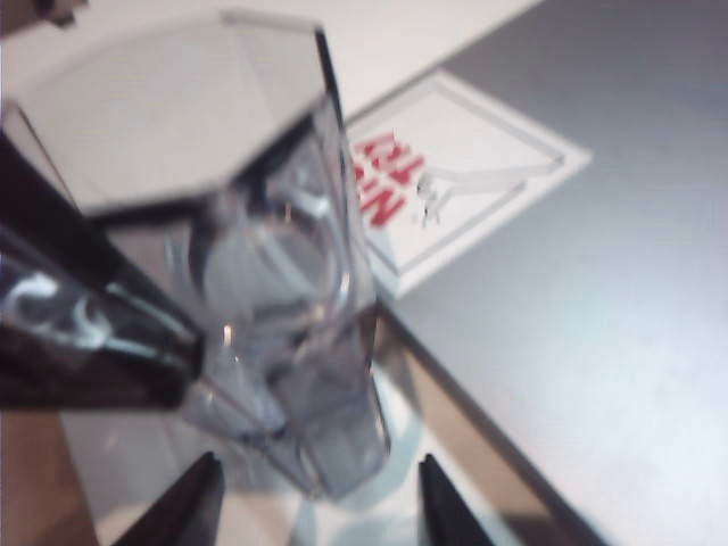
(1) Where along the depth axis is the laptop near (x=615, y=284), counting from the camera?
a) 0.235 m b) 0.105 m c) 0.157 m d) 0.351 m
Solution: c
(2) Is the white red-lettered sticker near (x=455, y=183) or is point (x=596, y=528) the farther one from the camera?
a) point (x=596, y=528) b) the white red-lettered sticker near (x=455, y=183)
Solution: b
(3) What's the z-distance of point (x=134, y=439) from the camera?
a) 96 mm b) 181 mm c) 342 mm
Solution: b
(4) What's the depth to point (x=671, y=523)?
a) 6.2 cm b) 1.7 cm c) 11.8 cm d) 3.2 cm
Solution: c
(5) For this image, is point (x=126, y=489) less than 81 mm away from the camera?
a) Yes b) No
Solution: b
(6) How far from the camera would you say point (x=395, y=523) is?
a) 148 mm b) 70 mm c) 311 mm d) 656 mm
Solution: a
